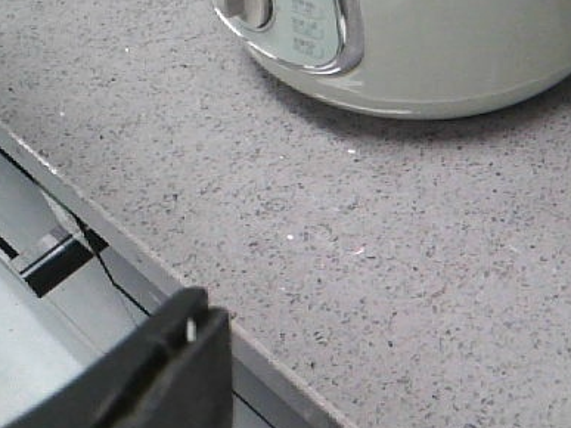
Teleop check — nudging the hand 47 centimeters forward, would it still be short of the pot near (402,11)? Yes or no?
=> No
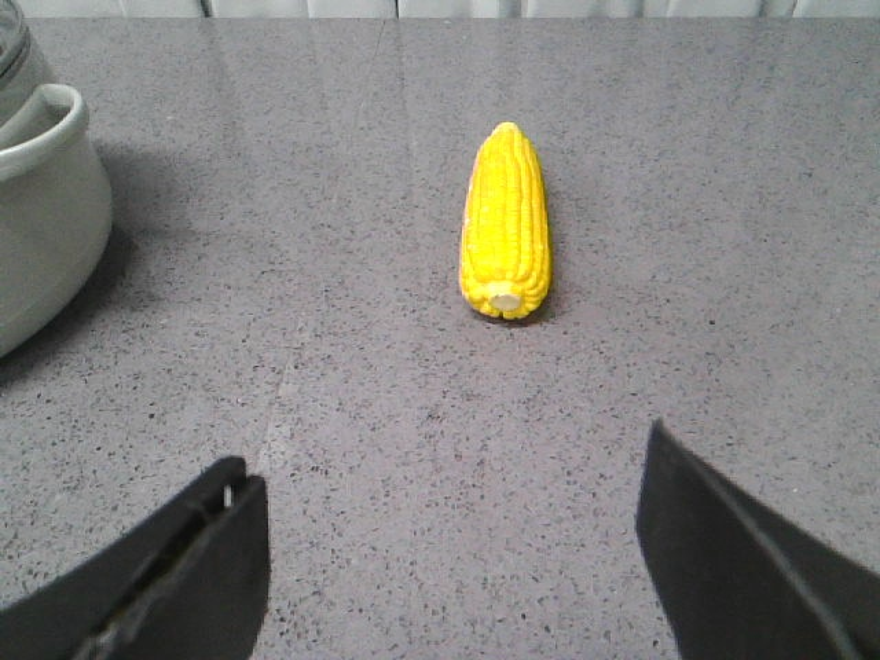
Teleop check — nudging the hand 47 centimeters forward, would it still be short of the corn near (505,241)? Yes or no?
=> No
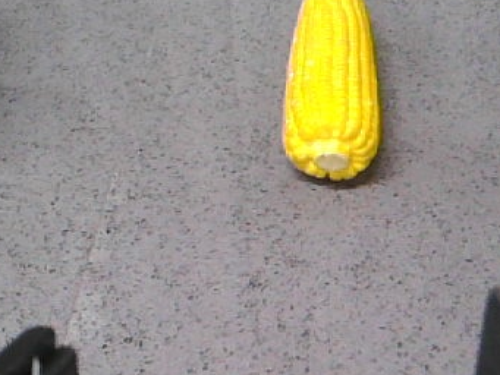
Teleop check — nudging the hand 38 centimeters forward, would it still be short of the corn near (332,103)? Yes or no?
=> No
